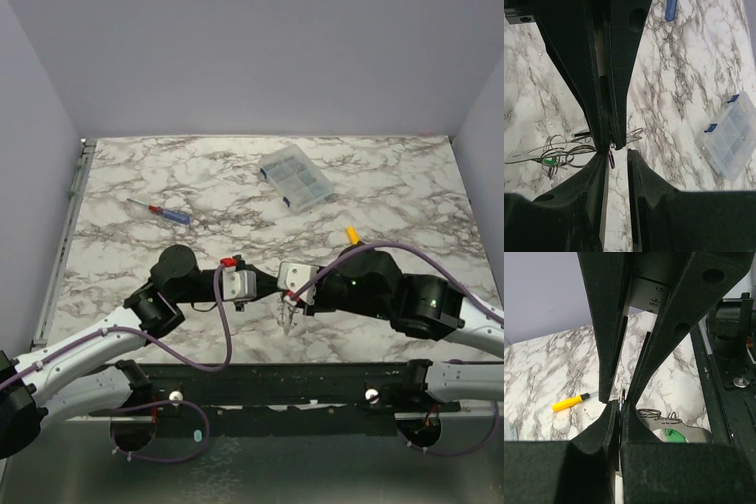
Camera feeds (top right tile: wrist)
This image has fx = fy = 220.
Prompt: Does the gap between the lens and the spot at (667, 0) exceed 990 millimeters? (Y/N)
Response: N

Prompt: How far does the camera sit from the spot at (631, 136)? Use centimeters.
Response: 43.7 centimeters

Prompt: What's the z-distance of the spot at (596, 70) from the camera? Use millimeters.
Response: 100 millimeters

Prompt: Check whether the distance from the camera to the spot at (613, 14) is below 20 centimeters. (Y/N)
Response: Y

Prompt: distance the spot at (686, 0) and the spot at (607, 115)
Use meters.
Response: 0.549 meters

